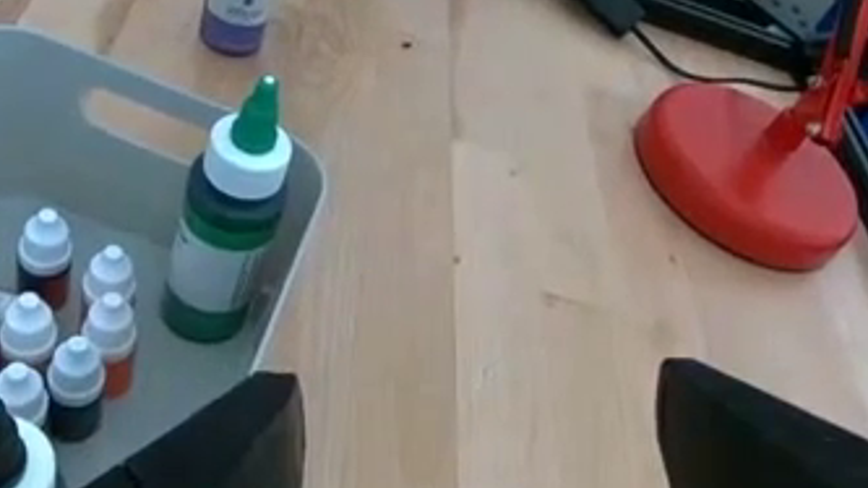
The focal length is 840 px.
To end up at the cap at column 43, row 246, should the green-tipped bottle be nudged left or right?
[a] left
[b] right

a

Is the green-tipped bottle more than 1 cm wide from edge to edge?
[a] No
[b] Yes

b

